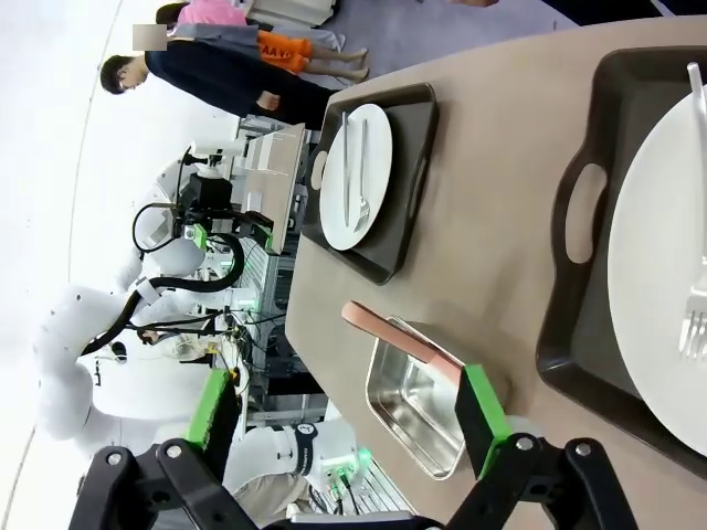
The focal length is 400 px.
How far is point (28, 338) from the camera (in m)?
3.886
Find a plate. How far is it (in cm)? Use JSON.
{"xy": [343, 236], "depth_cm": 68.4}
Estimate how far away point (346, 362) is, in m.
0.670
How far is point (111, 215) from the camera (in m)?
4.205
